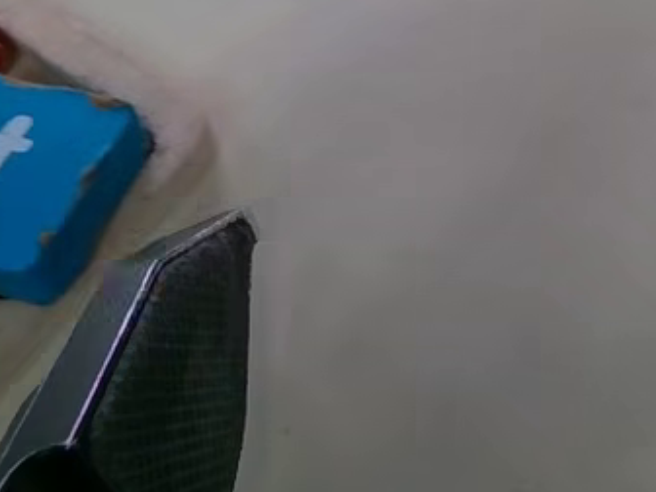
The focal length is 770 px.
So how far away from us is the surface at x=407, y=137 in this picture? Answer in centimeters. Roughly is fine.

The camera is 13 cm from the surface at x=407, y=137.

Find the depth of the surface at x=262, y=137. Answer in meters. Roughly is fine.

Close to 0.13 m.

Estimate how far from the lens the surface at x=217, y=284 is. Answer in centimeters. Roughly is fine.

The depth is 9 cm.

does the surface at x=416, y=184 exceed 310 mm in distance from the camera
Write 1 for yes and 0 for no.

0

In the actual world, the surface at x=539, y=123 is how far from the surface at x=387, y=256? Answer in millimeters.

38 mm or so.

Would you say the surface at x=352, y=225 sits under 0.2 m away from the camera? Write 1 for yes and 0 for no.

1

